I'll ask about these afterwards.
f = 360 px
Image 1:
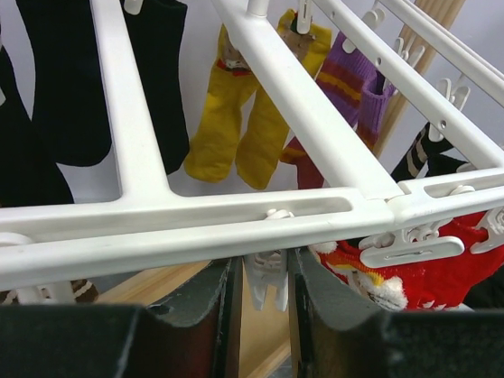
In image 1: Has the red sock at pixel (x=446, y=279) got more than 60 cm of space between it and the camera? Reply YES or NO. NO
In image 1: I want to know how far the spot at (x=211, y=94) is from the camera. approximately 45.0 cm
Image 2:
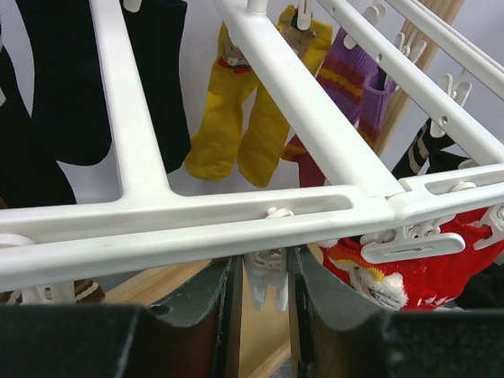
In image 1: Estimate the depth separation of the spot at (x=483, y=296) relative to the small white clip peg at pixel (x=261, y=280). approximately 48.0 cm
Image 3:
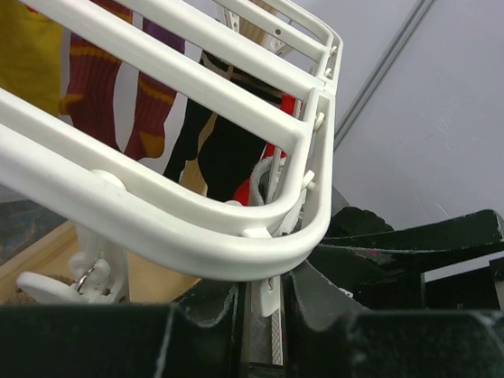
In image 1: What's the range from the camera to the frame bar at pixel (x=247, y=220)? approximately 11.3 cm
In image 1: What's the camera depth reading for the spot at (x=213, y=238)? approximately 9.9 cm
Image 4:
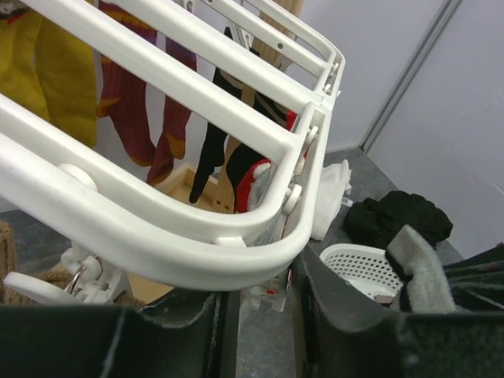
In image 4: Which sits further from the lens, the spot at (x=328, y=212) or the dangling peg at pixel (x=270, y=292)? the spot at (x=328, y=212)
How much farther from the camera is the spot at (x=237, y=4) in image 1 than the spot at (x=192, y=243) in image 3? 14.9 cm
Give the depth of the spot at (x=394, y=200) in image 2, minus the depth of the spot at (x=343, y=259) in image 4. -51.7 cm
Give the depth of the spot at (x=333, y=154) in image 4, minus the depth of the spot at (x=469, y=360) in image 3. 97.1 cm
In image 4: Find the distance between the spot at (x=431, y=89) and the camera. approximately 87.8 cm
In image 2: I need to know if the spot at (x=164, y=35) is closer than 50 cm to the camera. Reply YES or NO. YES
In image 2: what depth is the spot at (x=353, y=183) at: approximately 13.9 cm
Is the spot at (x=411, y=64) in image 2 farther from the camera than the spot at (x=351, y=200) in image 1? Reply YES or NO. YES
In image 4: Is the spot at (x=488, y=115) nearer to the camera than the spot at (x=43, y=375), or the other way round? the spot at (x=43, y=375)
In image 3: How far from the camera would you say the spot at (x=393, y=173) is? approximately 94.8 cm
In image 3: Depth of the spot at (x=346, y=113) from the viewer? approximately 101.2 cm
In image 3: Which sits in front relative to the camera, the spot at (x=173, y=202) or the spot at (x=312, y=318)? the spot at (x=312, y=318)
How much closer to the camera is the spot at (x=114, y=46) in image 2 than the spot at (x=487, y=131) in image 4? 61.8 cm
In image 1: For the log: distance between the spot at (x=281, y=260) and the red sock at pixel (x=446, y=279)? approximately 18.0 cm
